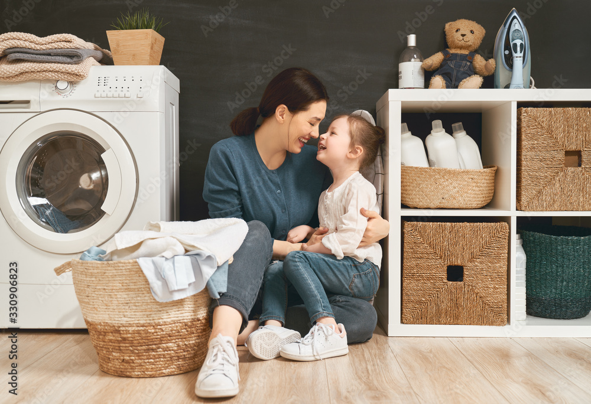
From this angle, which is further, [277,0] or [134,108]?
[277,0]

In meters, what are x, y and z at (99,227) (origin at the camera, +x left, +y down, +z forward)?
(0.67, 0.09, 1.50)

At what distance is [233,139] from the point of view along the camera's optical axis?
158cm

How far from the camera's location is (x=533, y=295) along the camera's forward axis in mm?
1559

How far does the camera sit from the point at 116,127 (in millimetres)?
1520

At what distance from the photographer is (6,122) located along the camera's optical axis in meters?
1.51

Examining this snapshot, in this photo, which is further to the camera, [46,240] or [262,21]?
[262,21]

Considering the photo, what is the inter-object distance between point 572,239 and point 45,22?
2.23m

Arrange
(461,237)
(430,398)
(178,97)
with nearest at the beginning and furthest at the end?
1. (430,398)
2. (461,237)
3. (178,97)

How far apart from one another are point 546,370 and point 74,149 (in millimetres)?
1632

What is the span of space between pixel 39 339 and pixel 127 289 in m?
0.64

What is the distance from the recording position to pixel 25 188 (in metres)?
1.54

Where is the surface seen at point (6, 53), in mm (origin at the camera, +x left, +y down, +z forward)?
(981, -505, 1494)

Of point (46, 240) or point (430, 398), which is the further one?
point (46, 240)

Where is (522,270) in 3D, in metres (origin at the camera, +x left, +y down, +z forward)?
(-0.80, 0.24, 1.54)

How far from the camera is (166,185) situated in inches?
63.4

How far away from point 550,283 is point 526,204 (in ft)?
0.97

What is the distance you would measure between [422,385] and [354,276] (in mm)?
406

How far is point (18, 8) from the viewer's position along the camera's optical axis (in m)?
1.88

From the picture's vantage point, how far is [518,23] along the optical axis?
1635mm

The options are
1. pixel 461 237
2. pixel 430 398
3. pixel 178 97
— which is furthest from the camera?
pixel 178 97

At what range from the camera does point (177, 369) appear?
1158 millimetres

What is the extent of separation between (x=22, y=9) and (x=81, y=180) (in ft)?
2.97
